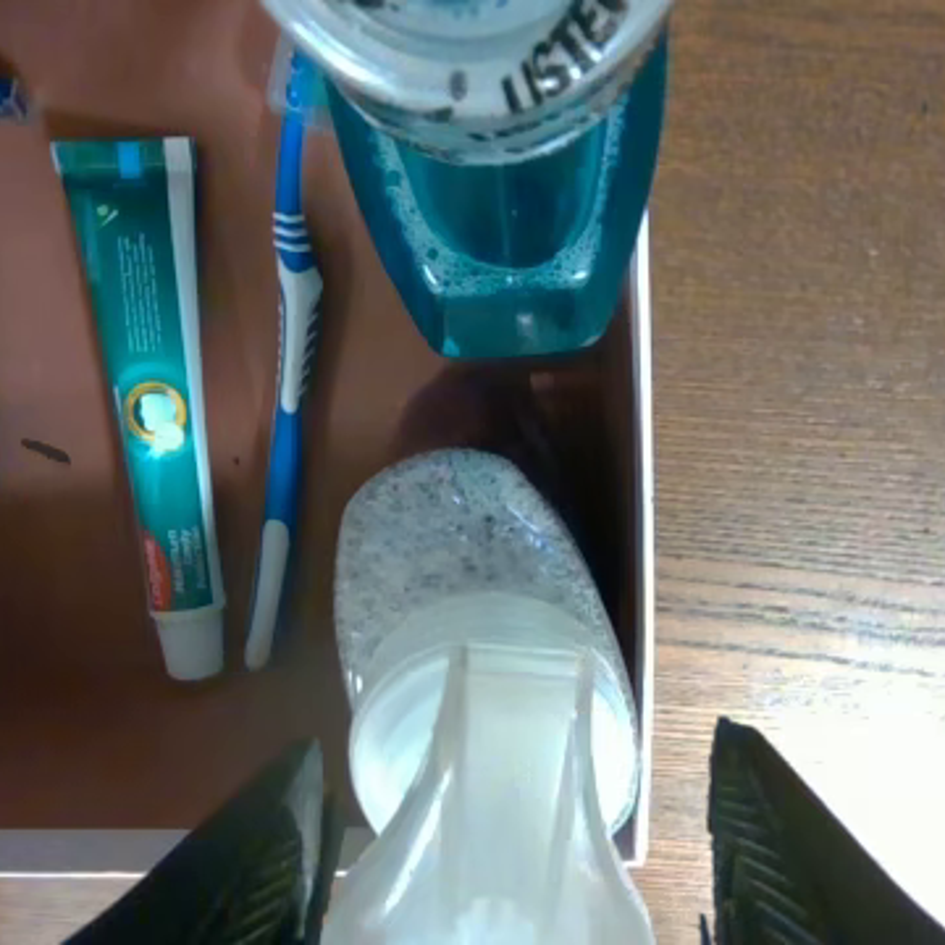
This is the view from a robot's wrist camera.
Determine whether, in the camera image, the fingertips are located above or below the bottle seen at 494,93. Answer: In the camera image, the fingertips are below the bottle seen at 494,93.
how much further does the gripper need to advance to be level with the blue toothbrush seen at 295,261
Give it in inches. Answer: Around 5.8 inches forward.
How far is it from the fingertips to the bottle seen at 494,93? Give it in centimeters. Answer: Around 7.1 centimeters to the bottle seen at 494,93.
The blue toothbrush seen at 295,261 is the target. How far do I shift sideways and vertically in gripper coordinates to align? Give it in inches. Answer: You'd move 1.9 inches left and 1.2 inches up.
